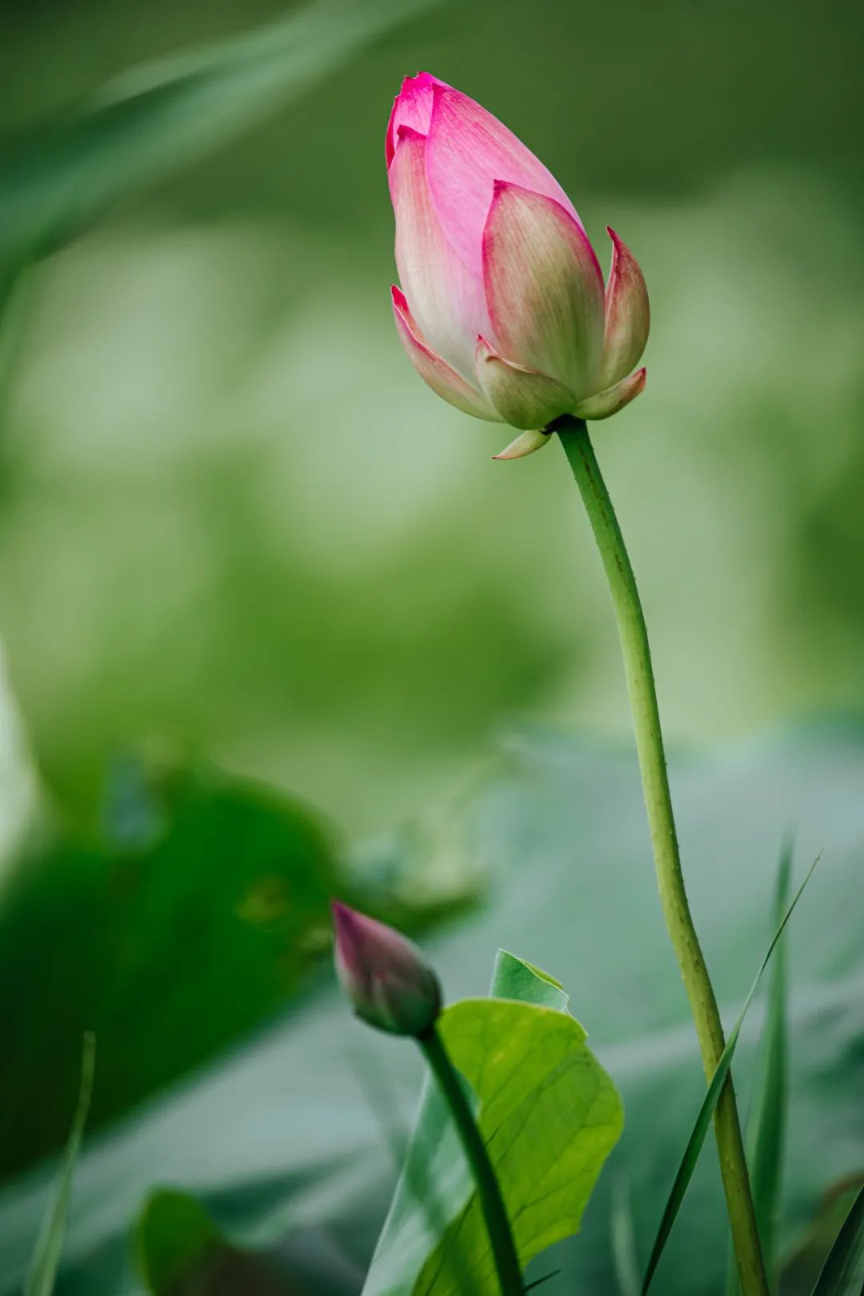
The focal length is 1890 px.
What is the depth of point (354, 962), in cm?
46.4
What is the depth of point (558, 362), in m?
0.513
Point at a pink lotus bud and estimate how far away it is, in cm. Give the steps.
Position in the image: (503, 273)
Edges: (404, 81), (583, 418)
Apparent size = √((583 − 404)² + (418 − 81)²) = 382 px
True size ≈ 10.5 cm
Distance = focal length × true size ÷ apparent size = 1890 × 10.5 ÷ 382 = 52.0 cm
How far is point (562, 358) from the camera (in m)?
0.513
